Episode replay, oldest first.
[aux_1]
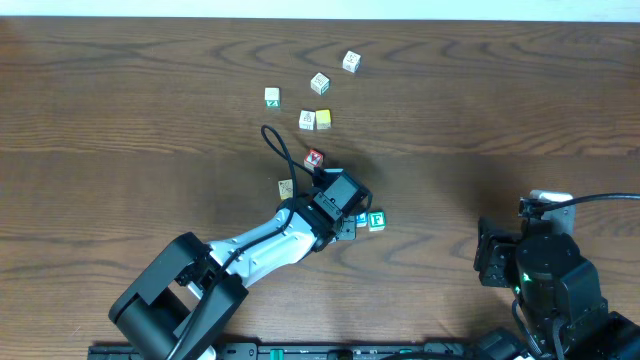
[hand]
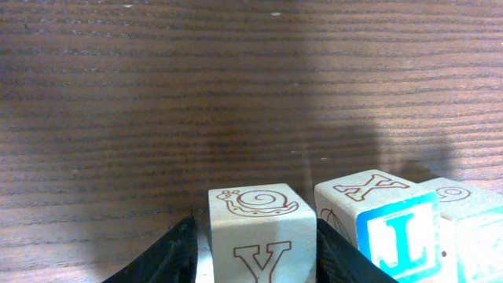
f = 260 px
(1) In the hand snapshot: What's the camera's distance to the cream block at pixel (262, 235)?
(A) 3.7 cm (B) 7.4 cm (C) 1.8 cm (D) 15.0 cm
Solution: B
